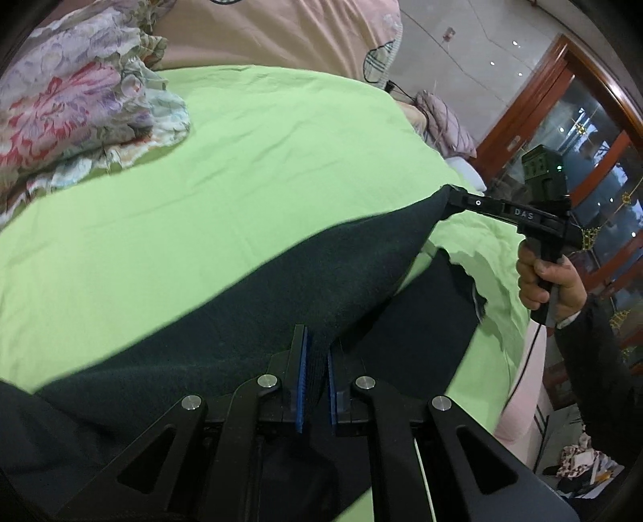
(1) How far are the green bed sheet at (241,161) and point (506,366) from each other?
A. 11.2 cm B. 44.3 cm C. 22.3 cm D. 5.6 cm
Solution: B. 44.3 cm
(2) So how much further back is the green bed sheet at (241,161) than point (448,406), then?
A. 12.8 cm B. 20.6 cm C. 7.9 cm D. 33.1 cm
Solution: B. 20.6 cm
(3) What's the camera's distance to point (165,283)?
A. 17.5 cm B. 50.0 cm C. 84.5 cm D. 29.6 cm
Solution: A. 17.5 cm
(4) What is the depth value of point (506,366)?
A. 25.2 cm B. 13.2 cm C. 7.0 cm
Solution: A. 25.2 cm
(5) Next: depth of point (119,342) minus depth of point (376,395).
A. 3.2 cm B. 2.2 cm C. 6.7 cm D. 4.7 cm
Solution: C. 6.7 cm
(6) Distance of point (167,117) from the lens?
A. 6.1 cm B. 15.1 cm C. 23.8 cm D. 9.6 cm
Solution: C. 23.8 cm
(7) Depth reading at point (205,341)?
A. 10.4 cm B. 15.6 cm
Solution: B. 15.6 cm
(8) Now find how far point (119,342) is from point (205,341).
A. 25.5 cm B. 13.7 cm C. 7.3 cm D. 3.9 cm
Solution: C. 7.3 cm
